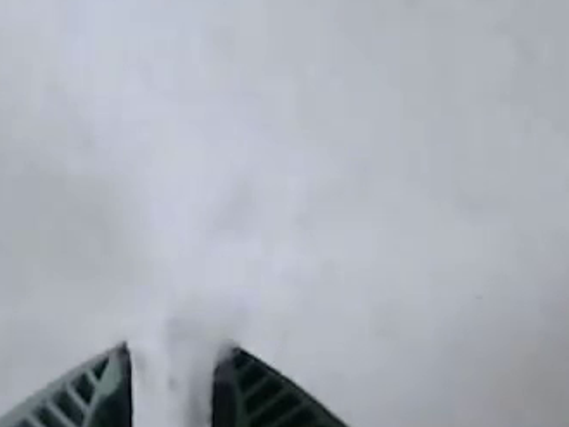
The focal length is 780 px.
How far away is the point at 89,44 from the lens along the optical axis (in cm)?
15.1

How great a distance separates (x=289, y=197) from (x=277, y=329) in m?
0.026

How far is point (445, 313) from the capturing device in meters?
0.164

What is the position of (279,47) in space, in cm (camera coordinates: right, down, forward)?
(-0.1, -3.3, 15.8)

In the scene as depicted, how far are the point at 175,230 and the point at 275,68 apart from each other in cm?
3.8

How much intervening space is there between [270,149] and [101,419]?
0.222ft

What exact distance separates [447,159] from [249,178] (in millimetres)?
40

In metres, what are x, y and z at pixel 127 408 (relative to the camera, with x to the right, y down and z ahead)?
(-0.025, 0.032, 0.124)

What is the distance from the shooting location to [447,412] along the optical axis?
0.535ft

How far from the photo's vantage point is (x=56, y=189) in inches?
5.89

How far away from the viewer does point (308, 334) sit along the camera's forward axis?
156mm

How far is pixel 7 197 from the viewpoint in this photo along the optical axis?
0.148 m

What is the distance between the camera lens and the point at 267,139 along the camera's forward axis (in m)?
0.157

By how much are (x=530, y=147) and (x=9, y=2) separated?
0.354ft

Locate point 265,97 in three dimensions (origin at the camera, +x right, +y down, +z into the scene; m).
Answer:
(-0.004, -0.023, 0.157)

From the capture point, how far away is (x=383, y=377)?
6.27 inches

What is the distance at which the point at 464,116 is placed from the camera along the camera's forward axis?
16.4cm
